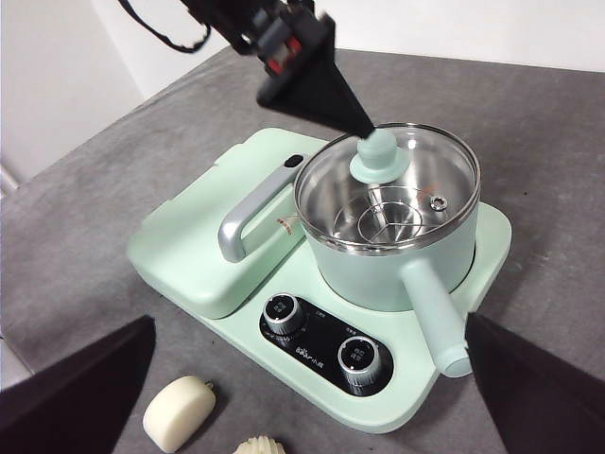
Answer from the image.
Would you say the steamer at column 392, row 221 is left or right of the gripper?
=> right
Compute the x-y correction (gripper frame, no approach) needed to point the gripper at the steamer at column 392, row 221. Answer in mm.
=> 72 mm to the right, 60 mm down
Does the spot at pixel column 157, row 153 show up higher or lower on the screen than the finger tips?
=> higher
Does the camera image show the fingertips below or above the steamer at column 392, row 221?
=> below
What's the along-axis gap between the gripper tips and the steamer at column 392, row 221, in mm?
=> 245 mm
